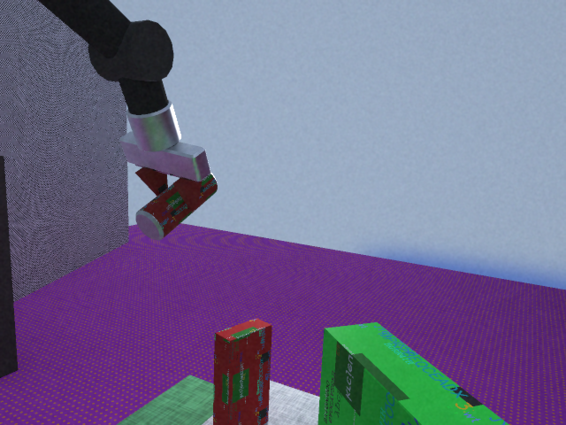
Input: Do you think the can located at (171, 210) or the surface at (60, 402) is closer to the camera?
Output: can located at (171, 210)
Input: Let me know the depth of the box located at (242, 374). Measure in mm. Roughly is fine.
Output: 704
Input: So how far away from us is the surface at (4, 402) in this picture in mm? Roughly is fine.
Output: 2228
Input: farther from camera: the surface at (239, 402) than the surface at (355, 413)? (Y/N)
Output: Y
Input: Is the gap between the camera and the surface at (401, 353) smaller than 700 mm? (Y/N)
Output: Y
Input: Which one is farther, camera-wise: the surface at (279, 354) or the surface at (147, 229)?
Output: surface at (279, 354)
Input: Say how far the surface at (239, 402) is from the can located at (171, 210). Measure in mm. Roughly is fine.
Output: 321
